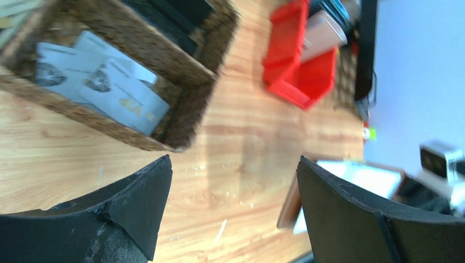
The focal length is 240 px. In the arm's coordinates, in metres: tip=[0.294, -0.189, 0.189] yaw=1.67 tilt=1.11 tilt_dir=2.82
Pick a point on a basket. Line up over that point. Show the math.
Basket: pixel (57, 22)
Where the gripper would land: (139, 154)
Offset right in the picture ≈ -0.087 m
Offset up in the picture ≈ 0.131 m
Picture right, in the arm's axes = (cos(yaw), sin(yaw)) = (cos(1.67), sin(1.67)) = (-0.099, 0.995)
Picture up, in the arm's axes = (-sin(yaw), cos(yaw)) = (-0.995, -0.099)
Move = offset right · picture right + offset up · picture up = -0.087 · (-0.099, 0.995) + 0.131 · (-0.995, -0.099) = (-0.122, -0.100) m
New position = tip + move = (0.294, -0.189) + (-0.122, -0.100) = (0.172, -0.289) m
Distance to move = √((-0.122)² + (-0.100)²) = 0.158 m
Lined up before moving (within 0.02 m)? 0.158 ≥ 0.02, so no
